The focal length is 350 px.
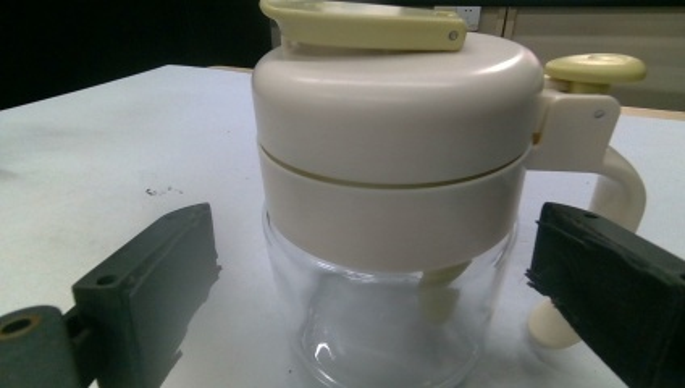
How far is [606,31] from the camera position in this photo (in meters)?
1.233

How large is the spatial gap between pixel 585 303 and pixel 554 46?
1.560 meters

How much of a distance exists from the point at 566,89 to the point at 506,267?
0.129 metres

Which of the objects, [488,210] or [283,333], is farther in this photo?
[283,333]

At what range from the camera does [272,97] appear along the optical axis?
81 millimetres

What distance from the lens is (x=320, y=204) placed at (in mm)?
85

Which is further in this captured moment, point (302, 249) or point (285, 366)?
point (285, 366)

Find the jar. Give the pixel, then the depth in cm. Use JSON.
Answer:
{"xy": [396, 210], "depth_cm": 8.1}

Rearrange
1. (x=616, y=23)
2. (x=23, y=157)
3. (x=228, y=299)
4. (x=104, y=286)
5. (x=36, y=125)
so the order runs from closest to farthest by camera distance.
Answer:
1. (x=104, y=286)
2. (x=228, y=299)
3. (x=23, y=157)
4. (x=36, y=125)
5. (x=616, y=23)

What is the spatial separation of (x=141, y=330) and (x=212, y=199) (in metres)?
0.214

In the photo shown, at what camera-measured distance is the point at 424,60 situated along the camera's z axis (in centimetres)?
8.1

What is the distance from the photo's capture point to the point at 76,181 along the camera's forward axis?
0.286m

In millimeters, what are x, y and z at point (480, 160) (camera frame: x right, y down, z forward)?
(31, -7, 78)

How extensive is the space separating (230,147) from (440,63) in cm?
29.7

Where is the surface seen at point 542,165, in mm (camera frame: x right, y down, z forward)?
(55, -8, 96)

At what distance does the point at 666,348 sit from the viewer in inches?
2.39

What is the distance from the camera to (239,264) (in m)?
0.201

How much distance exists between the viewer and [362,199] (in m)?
0.080
